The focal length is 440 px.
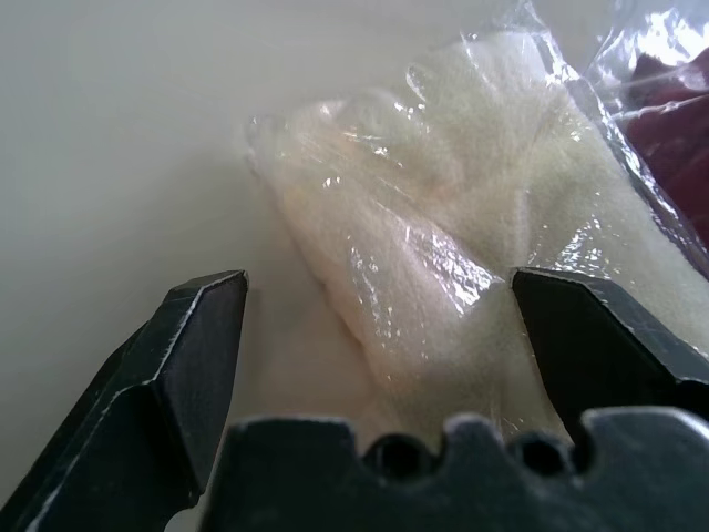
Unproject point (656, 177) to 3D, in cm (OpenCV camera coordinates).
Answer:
(9.1, -2.6, 12.8)

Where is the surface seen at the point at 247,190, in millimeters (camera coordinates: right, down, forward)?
(-26, -19, 113)

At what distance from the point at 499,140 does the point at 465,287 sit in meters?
0.04

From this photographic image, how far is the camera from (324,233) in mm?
100

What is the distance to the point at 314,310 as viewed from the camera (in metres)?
0.10

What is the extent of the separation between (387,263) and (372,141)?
0.112 feet

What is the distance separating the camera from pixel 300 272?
0.10 metres

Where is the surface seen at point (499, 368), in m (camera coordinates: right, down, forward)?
(0.031, 0.022, 0.091)

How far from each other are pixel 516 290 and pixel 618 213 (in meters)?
0.05

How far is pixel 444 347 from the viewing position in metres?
0.09

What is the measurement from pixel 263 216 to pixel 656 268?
10.0 cm

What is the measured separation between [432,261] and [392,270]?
0.01 m

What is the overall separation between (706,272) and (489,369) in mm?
68

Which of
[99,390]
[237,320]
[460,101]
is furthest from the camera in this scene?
[460,101]

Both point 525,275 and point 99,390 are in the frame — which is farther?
point 525,275

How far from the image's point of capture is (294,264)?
0.11m

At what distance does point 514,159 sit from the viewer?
0.12 meters

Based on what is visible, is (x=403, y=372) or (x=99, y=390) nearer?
(x=99, y=390)

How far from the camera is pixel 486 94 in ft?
0.40

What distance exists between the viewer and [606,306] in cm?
6.9

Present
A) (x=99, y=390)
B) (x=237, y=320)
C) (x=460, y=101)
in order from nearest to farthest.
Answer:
1. (x=99, y=390)
2. (x=237, y=320)
3. (x=460, y=101)

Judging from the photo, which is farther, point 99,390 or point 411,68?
point 411,68

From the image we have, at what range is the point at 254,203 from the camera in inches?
4.38
